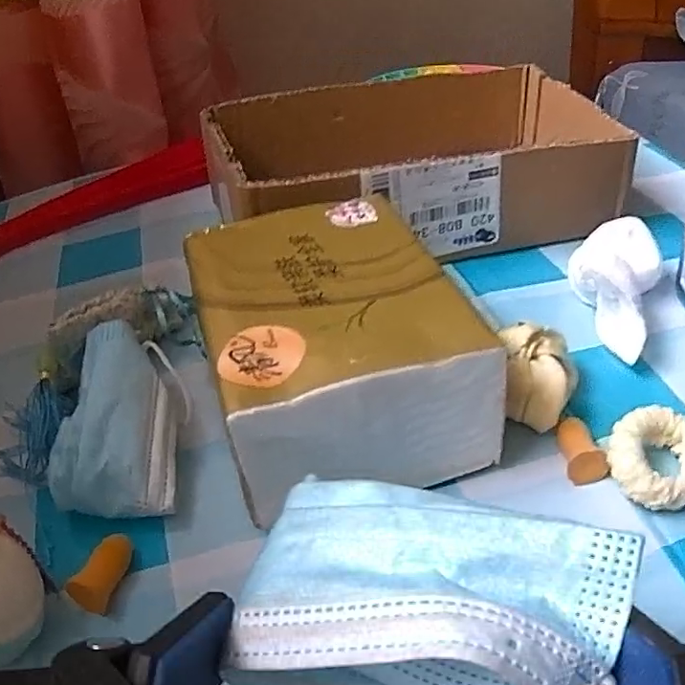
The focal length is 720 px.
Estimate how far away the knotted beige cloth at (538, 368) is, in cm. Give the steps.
Real size: about 4.4 cm
Opposite edges: (534, 324), (546, 432)
Apparent size = sqrt((546 - 534)^2 + (432 - 324)^2) = 109 px
Depth = focal length * real size / apparent size = 720 * 4.4 / 109 = 29.1 cm
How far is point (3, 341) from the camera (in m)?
0.349
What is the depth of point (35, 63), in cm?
52.9
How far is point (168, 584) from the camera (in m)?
0.238
